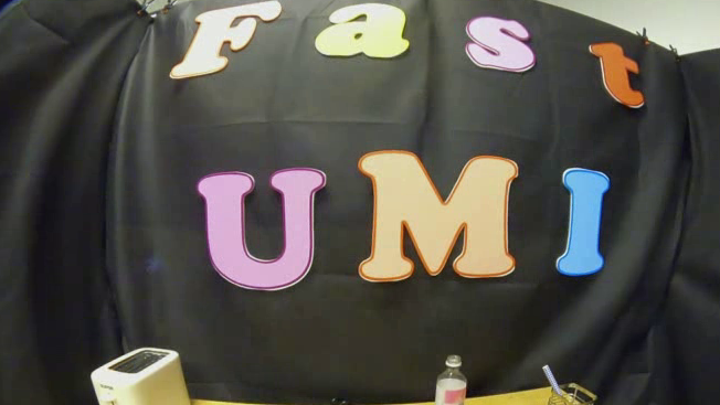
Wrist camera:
Q1. I want to know how far the straw near (551, 380) is from the spot at (531, 199). In millimetres, please.
A1. about 451 millimeters

Q2. how far is the boxy cream toaster near (140, 394) from the spot at (237, 34) in real life
In millimetres, please.
A2. about 981 millimeters

Q3. Determine whether the straw near (551, 380) is positioned at a distance of less than 800 millimeters from the camera. True or false?
A3. true

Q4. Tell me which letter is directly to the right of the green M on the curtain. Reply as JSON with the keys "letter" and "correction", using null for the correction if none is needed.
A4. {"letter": "I", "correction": "The M is orange-beige, not green."}

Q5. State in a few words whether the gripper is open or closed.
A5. Can't tell; no gripper is visible.

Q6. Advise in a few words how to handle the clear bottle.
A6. Grip gently around its body, keeping it upright.

Q7. Say whether the spot at (531, 199) sits closer to the lens than the boxy cream toaster near (140, 394) does. True or false?
A7. false

